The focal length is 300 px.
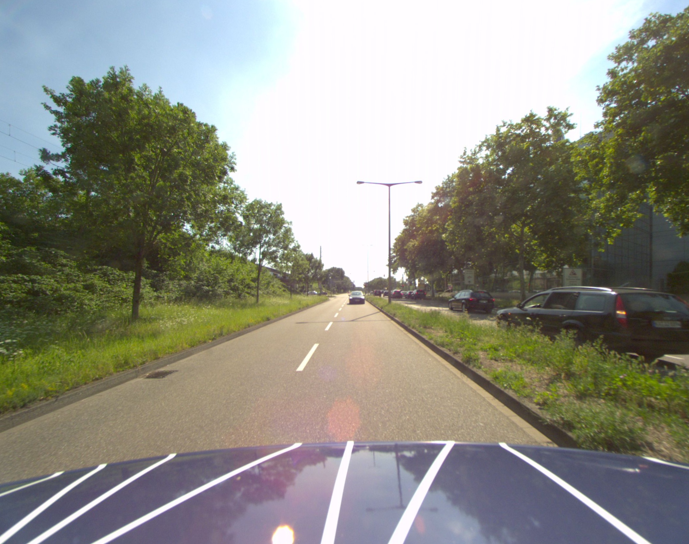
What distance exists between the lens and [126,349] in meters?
6.60

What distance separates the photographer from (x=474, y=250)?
32.4 metres

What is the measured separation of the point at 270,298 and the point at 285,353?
2527 cm

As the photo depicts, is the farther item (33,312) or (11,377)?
(33,312)

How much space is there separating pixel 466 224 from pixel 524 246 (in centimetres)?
556

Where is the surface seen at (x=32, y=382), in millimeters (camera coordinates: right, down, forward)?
(-4634, 1656, 4401)

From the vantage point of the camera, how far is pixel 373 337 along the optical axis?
10.1 meters

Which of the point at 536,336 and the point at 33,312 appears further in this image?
the point at 33,312

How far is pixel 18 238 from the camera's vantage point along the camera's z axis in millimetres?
13524

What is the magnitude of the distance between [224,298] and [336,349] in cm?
1940

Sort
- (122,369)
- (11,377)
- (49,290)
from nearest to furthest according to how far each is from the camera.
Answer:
(11,377) < (122,369) < (49,290)

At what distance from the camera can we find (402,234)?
194ft

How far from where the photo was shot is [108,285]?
15.5 metres

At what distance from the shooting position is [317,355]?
761 centimetres

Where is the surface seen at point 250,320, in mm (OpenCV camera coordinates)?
(-4261, 2257, 13468)

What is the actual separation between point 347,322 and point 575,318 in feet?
33.9

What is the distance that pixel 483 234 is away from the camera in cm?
3033

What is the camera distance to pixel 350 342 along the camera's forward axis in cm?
936

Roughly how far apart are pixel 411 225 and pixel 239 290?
37058mm

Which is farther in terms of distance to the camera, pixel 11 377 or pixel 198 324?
pixel 198 324

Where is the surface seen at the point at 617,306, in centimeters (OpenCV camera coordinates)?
(507, 65, 536)

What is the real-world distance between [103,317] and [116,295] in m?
2.81

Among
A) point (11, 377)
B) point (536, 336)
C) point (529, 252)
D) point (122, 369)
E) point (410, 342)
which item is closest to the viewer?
point (11, 377)
